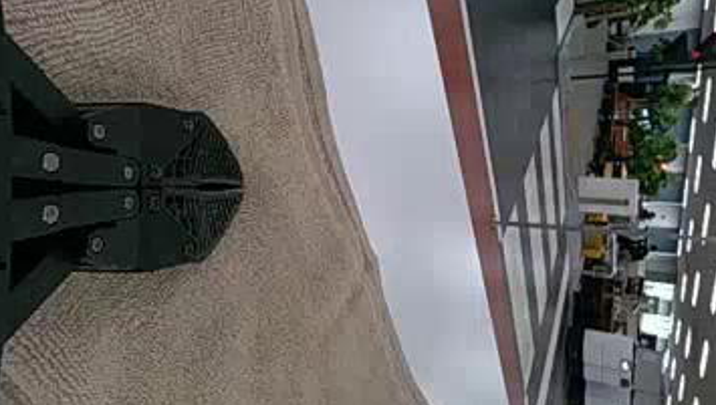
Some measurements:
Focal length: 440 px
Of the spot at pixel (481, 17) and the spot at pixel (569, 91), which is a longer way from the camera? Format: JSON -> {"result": "spot at pixel (569, 91)"}
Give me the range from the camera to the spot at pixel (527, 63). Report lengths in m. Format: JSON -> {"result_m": 3.75}
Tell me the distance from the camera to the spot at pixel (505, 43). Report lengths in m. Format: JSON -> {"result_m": 3.19}
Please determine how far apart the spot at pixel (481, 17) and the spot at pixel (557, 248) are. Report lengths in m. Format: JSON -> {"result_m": 3.62}
